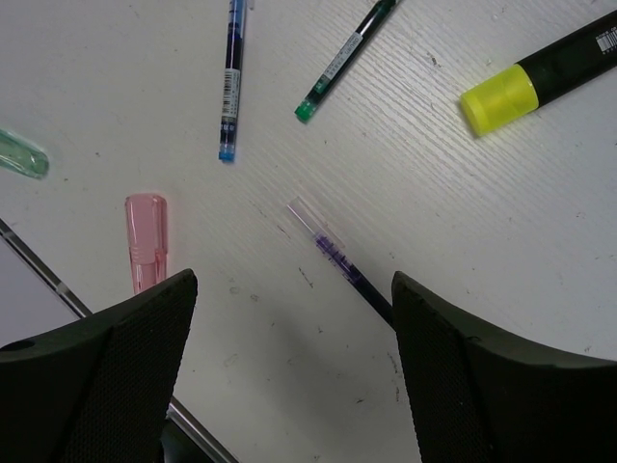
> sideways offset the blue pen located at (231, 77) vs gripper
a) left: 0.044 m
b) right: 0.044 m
a
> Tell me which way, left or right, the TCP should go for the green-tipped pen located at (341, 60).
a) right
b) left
a
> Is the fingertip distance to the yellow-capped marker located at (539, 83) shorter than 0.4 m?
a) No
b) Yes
b
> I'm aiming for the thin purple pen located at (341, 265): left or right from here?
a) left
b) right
b
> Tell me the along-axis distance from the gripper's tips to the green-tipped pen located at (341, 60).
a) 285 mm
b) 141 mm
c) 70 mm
b
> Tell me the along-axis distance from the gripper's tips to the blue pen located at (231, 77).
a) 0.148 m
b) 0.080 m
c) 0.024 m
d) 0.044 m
a
